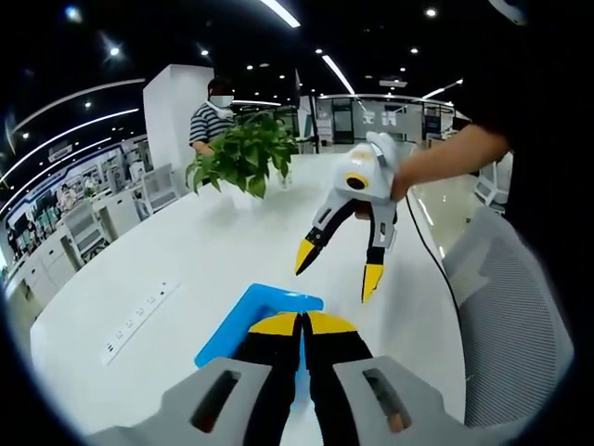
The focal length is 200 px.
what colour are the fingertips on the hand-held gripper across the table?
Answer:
The fingertips are yellow.
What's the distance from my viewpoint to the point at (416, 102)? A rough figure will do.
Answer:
roughly 4555 millimetres
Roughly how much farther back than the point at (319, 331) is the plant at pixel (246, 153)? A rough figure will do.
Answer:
roughly 462 millimetres
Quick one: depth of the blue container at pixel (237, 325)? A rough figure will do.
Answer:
roughly 256 millimetres
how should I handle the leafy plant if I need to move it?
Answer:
Hold it low down by its base and lift slowly so the leaves don't get crushed.
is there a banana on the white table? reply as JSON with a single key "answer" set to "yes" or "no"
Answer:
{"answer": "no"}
